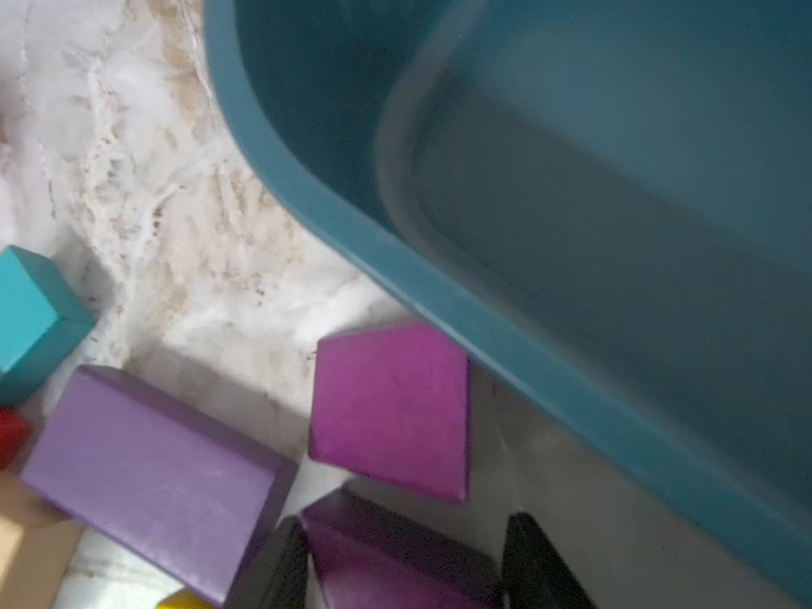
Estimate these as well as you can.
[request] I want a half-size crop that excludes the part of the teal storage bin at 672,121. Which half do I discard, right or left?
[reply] Right
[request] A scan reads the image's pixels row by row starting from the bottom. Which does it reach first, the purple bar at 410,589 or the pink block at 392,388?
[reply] The purple bar
